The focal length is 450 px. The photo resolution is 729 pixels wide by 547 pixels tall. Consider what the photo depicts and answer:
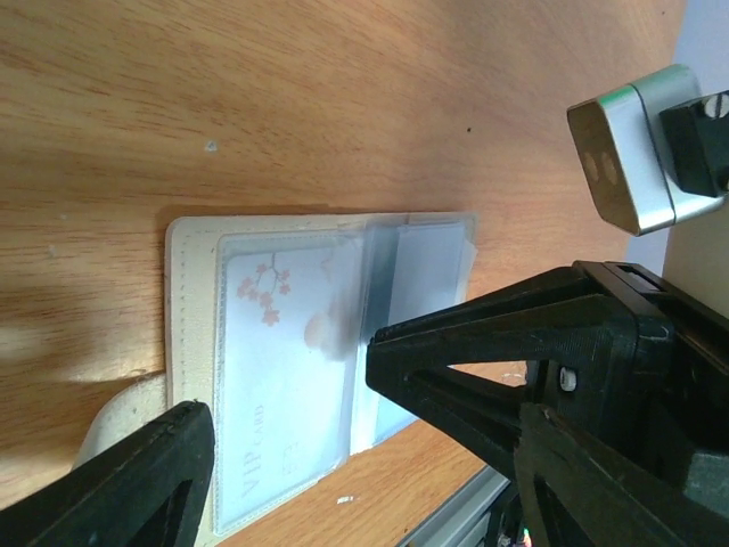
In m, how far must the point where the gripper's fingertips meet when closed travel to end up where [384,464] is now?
0.142

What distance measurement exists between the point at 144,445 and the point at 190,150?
70 mm

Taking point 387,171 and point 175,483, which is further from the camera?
point 387,171

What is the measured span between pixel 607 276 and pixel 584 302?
0.030 meters

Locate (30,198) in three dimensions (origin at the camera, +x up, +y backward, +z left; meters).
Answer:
(0.014, -0.088, 0.066)

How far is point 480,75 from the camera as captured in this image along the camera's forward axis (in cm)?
21.0

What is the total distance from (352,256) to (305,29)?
74 mm

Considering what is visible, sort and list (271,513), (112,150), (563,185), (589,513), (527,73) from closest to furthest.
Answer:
(589,513)
(112,150)
(271,513)
(527,73)
(563,185)

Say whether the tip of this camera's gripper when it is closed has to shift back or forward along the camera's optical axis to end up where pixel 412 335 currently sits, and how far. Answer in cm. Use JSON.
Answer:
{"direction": "forward", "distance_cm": 5.4}

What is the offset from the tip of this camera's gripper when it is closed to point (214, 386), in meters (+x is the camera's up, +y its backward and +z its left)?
(0.001, -0.032, 0.042)

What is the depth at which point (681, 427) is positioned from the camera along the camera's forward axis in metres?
0.106

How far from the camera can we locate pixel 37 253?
9.1 cm

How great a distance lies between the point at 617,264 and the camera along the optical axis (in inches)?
6.63

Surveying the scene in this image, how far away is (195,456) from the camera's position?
0.084 m

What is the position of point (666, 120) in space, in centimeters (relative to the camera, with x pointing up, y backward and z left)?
(3.8, -11.1, -7.7)

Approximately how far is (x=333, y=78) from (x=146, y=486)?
122 mm

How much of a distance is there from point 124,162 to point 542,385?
139 millimetres

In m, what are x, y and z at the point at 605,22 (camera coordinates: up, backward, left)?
(0.189, -0.336, -0.186)

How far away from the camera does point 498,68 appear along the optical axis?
0.223 meters

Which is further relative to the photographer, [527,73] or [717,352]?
[527,73]

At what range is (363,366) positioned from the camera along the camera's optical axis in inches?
7.04

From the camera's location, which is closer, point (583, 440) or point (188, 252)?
point (583, 440)

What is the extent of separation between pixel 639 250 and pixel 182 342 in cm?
68.5

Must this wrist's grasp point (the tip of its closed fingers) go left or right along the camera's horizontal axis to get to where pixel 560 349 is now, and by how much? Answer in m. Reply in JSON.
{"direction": "right", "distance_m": 0.055}

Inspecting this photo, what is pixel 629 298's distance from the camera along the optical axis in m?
0.128

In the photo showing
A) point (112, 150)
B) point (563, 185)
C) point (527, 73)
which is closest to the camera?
point (112, 150)

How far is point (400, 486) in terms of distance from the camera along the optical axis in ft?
0.794
